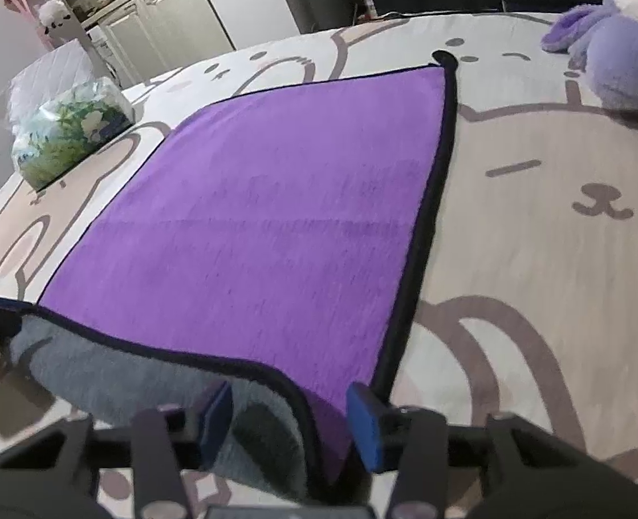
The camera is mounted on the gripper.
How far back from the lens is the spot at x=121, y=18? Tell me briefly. 2.175 m or so.
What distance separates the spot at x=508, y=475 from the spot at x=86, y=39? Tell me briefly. Around 1.460 m.
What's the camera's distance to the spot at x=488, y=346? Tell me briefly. Roughly 0.164 m from the viewpoint.
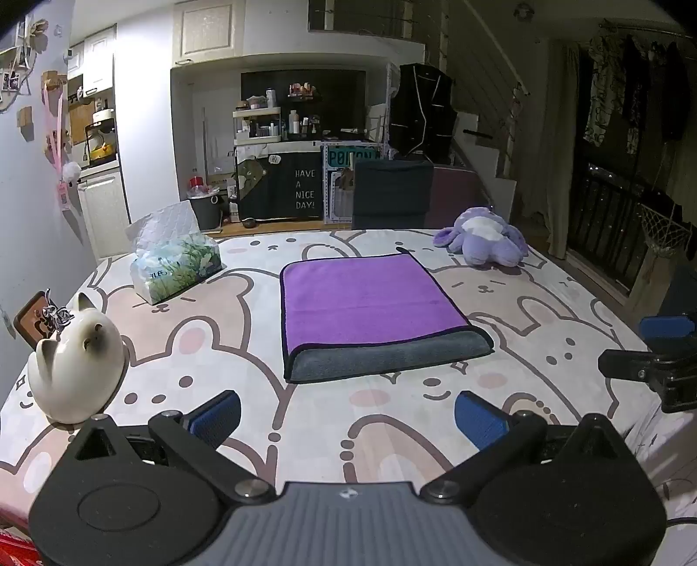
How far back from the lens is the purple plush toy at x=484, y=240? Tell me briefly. 0.665 m or so.
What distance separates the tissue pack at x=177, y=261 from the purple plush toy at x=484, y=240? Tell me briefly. Around 0.634 m.
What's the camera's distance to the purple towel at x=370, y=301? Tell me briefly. Roughly 0.549 m from the viewpoint.
